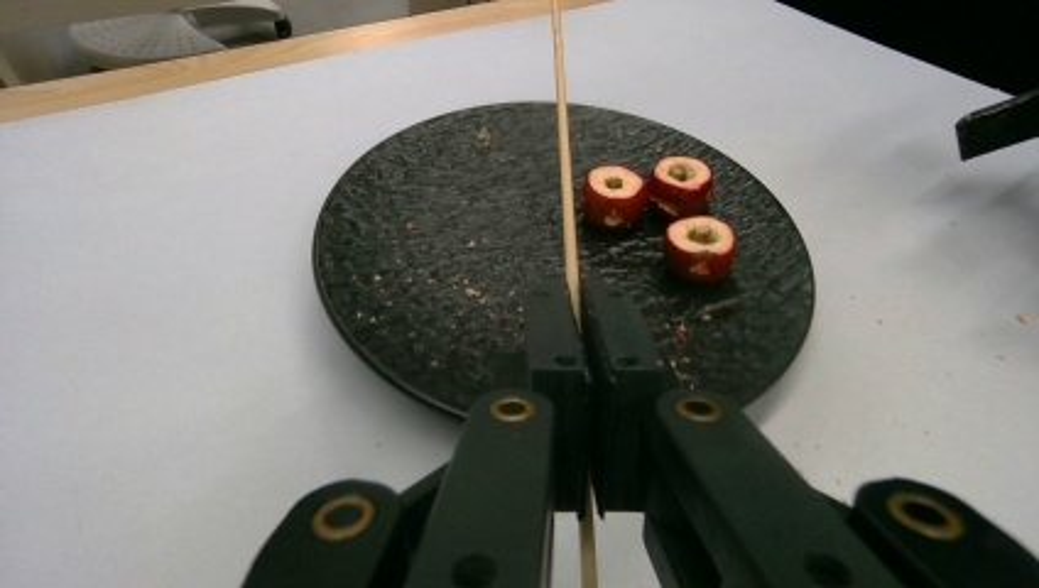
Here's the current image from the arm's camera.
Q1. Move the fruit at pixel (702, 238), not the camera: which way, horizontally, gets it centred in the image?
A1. left

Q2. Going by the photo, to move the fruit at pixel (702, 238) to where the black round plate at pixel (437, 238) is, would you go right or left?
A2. left

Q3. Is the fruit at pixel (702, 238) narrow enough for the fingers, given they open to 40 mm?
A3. yep

